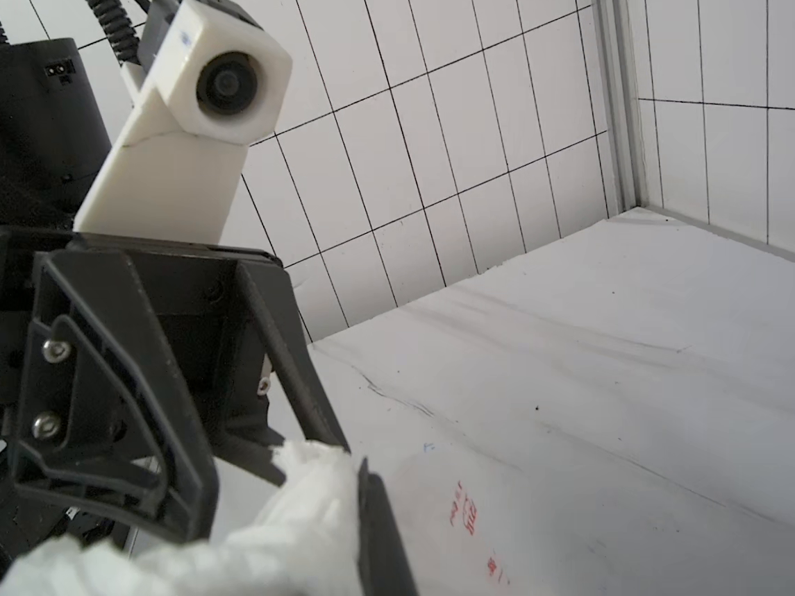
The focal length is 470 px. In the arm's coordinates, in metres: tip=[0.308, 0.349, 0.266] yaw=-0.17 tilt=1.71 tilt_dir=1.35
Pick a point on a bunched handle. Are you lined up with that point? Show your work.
Bunched handle: at (319, 492)
Where the gripper would land if lowered straight down: below the picture
Gap right in the picture ~ -0.002 m
Gap up in the picture ~ -0.012 m (as if seen from straight overhead; perspective puts the point's pixel above the landing spot)
Picture right, in the arm's axes = (cos(yaw), sin(yaw)) = (cos(-0.17), sin(-0.17)) = (0.986, -0.169)
Picture up, in the arm's axes = (-sin(yaw), cos(yaw)) = (0.169, 0.986)
Move = gap right * picture right + gap up * picture up = -0.002 * (0.986, -0.169) + (-0.012) * (0.169, 0.986) = (-0.004, -0.011) m
Target = tip + move = (0.308, 0.349) + (-0.004, -0.011) = (0.304, 0.338) m
Distance to move = sqrt((-0.004)**2 + (-0.011)**2) = 0.012 m
Lined up (within 0.02 m)? 0.012 < 0.02, so yes
